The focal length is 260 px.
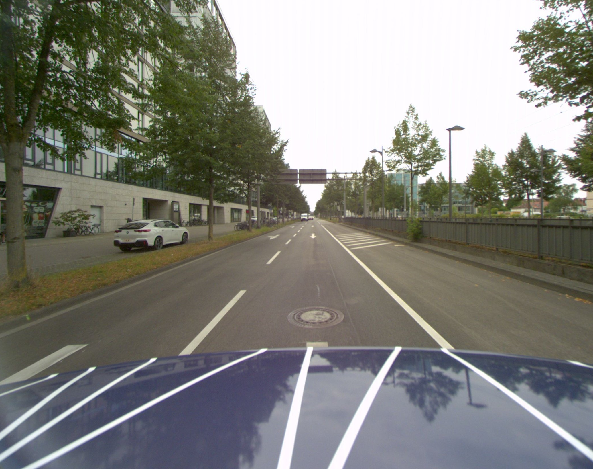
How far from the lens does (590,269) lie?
182 inches

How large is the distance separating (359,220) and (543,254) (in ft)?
77.4

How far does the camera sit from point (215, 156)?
12954 mm

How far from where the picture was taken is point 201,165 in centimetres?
1368

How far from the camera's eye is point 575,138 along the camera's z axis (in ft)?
76.1

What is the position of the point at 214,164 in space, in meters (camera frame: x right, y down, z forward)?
(-3.77, -3.28, 12.21)

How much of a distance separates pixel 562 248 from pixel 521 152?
122 feet

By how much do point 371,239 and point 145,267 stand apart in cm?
1249

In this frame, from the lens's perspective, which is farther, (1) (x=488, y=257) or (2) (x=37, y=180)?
(2) (x=37, y=180)

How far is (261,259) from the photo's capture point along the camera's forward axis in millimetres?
10364

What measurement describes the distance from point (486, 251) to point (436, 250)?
227cm

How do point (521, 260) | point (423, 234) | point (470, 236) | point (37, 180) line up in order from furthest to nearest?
point (37, 180) → point (423, 234) → point (470, 236) → point (521, 260)

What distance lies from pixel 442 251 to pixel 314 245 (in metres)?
6.19

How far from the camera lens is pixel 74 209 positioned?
71.0ft

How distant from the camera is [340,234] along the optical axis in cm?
2056

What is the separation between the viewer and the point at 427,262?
8315 mm

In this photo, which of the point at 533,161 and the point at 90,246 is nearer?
the point at 90,246

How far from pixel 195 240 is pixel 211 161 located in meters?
8.86

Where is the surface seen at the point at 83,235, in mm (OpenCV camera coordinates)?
(-16379, 40, 21156)

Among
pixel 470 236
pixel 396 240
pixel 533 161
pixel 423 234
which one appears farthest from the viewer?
pixel 533 161

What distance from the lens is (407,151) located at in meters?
14.3

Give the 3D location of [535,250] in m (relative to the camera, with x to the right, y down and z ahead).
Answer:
(5.66, 0.39, 5.89)

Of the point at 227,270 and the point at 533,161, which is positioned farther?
the point at 533,161
